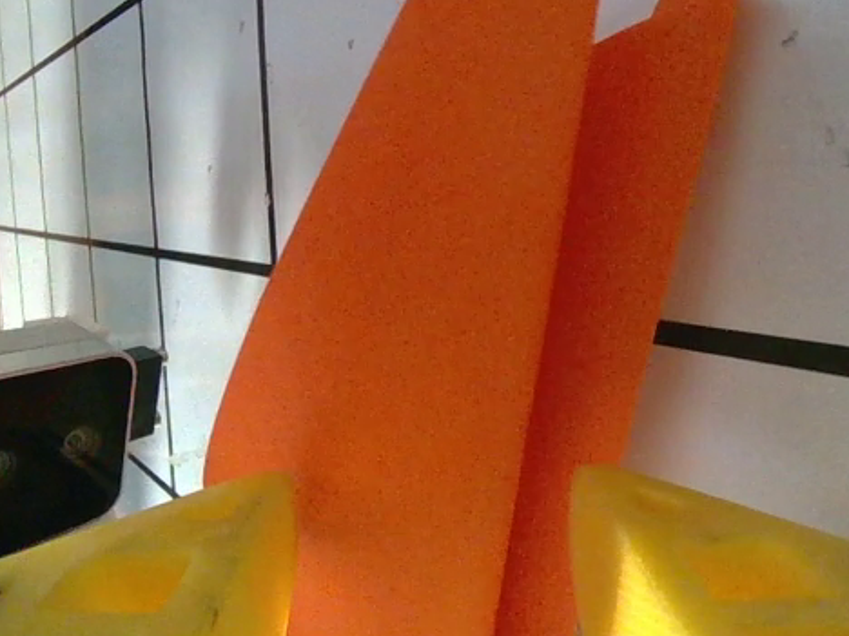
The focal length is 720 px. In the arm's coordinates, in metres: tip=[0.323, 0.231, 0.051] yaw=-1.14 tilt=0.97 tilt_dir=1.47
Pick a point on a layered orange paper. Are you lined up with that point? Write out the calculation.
Layered orange paper: pixel (447, 345)
Where the gripper would land, going straight down: (428, 507)
Error right in the picture: about 0.005 m
Error up in the picture: about 0.022 m
Picture right, in the arm's axes = (cos(yaw), sin(yaw)) = (cos(-1.14), sin(-1.14)) = (0.418, -0.909)
Picture up, in the arm's axes = (-sin(yaw), cos(yaw)) = (0.909, 0.418)
Move = error right * picture right + error up * picture up = 0.005 * (0.418, -0.909) + 0.022 * (0.909, 0.418) = (0.022, 0.005) m
New position = tip + move = (0.323, 0.231) + (0.022, 0.005) = (0.345, 0.236) m
Distance to move = sqrt(0.022^2 + 0.005^2) = 0.023 m
Lined up (within 0.02 m)? 0.023 >= 0.02, so no
